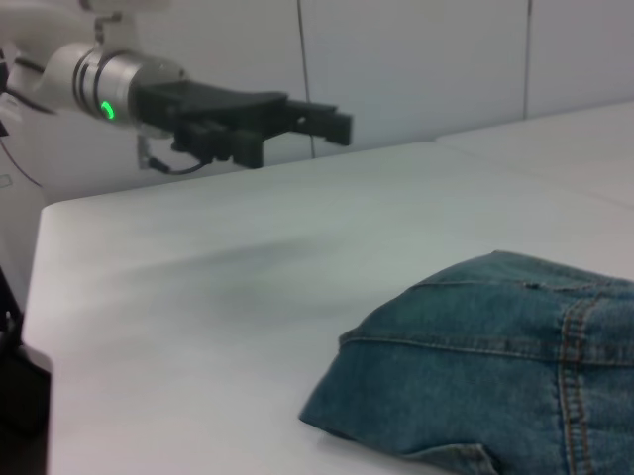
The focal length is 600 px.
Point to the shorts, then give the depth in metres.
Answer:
(495, 376), 0.337 metres

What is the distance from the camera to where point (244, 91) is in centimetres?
89.8

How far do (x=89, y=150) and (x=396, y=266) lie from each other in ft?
1.746

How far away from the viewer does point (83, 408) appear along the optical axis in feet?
1.293

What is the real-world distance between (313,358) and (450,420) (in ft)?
0.393

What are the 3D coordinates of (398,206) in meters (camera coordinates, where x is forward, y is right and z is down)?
(0.711, 0.090, -0.039)

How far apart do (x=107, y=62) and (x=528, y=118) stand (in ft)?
2.579

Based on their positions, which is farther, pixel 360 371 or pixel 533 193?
pixel 533 193

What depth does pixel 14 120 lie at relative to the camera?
4.961ft

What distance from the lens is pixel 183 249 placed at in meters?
0.642

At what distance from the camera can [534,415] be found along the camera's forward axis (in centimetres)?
31.2

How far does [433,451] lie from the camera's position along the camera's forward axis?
0.311 metres

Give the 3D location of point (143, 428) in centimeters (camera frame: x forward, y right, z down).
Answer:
(36.8, -11.0, 11.6)

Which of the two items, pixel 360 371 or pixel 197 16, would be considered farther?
pixel 197 16

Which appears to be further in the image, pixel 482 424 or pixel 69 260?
pixel 69 260

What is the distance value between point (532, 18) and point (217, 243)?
67.0cm

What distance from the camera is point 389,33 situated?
0.925 metres

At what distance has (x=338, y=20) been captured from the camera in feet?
2.941
